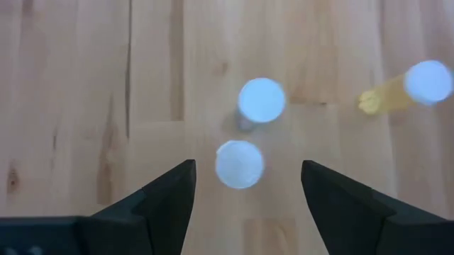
the yellow bottle seen at column 423, row 86 left-right offset:
right 11cm
Aim at the yellow bottle seen at column 423, row 86 image vertical direction:
up
